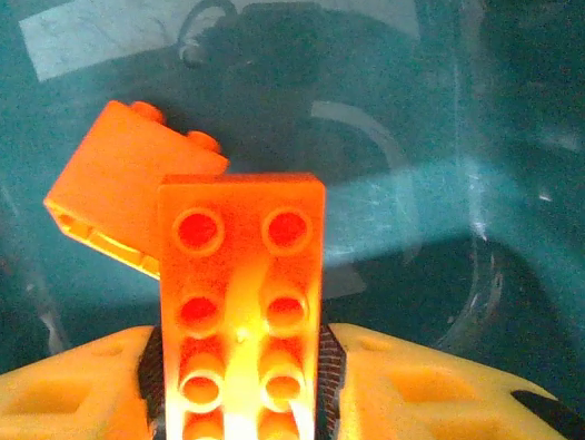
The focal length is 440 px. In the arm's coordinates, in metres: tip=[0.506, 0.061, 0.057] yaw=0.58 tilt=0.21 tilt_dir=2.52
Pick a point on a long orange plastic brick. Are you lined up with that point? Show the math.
Long orange plastic brick: at (239, 270)
Spot straight below the gripper: (242, 345)
Offset right in the picture ≈ 0.000 m
Offset up in the picture ≈ 0.022 m
Picture right, in the arm's axes = (cos(yaw), sin(yaw)) = (cos(0.58), sin(0.58)) = (0.836, 0.548)
Picture up, in the arm's axes = (-sin(yaw), cos(yaw)) = (-0.548, 0.836)
Move = offset right × picture right + offset up × picture up = 0.000 × (0.836, 0.548) + 0.022 × (-0.548, 0.836) = (-0.012, 0.018) m
Goal = tip + move = (0.506, 0.061) + (-0.012, 0.018) = (0.494, 0.079) m
Distance to move = √((-0.012)² + 0.018²) = 0.022 m
Lined up (within 0.02 m)? 0.022 ≥ 0.02, so no
